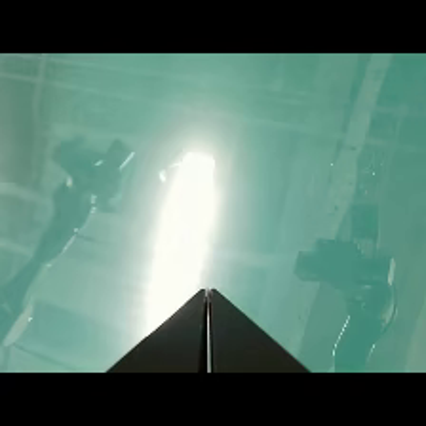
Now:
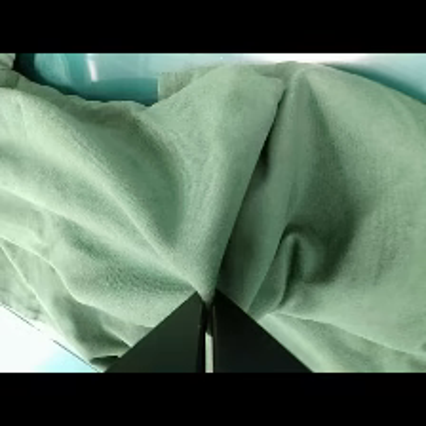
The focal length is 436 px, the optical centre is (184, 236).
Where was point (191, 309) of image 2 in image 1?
on the gripper
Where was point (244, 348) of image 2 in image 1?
on the gripper
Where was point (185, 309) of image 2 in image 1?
on the gripper
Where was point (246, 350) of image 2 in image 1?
on the gripper
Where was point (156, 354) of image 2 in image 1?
on the gripper
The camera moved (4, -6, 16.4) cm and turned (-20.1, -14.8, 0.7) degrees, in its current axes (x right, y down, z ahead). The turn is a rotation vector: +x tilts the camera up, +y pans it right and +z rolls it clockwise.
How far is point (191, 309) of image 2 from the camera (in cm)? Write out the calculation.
Same point in image 1: it moves with the camera, so can't triangulate
Depth by eye: about 14.5 cm
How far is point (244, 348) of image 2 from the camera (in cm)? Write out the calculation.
Same point in image 1: it moves with the camera, so can't triangulate
Depth by eye: about 11.6 cm
